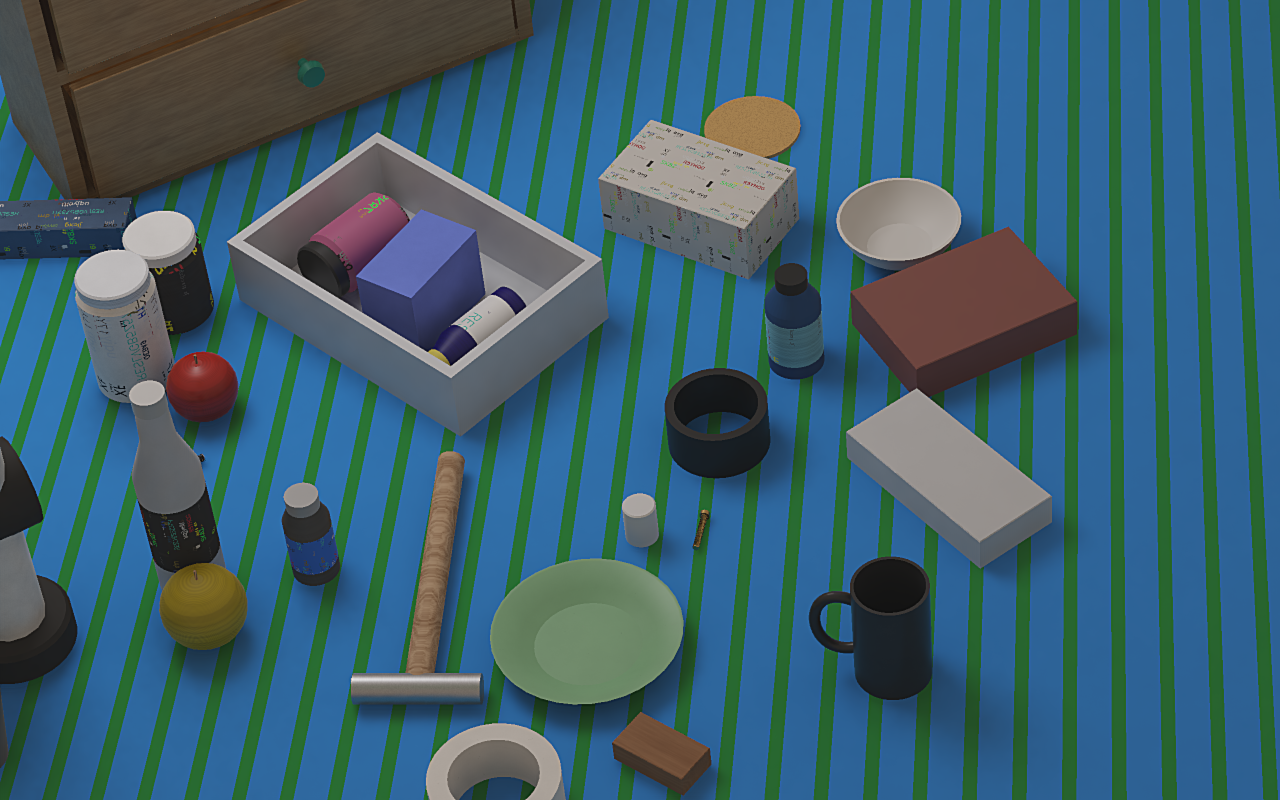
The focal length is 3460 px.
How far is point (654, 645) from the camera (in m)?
2.955
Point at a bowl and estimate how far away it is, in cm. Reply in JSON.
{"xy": [898, 222], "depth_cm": 332.1}
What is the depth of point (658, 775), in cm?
285.2
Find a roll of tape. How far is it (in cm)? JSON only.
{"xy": [712, 399], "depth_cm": 315.2}
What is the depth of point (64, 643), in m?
2.998
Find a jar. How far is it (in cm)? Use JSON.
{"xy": [173, 267], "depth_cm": 323.7}
